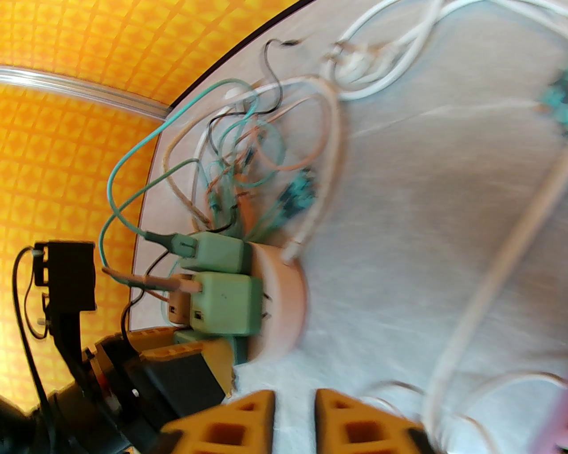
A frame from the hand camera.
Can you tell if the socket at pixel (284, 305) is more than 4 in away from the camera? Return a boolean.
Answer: true
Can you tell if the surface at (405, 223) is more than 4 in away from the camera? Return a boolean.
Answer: true
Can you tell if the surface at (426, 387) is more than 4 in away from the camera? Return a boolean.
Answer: true
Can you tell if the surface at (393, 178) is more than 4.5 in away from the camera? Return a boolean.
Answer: true
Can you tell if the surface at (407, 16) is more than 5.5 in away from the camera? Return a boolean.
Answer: true
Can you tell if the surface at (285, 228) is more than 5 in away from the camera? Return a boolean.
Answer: true
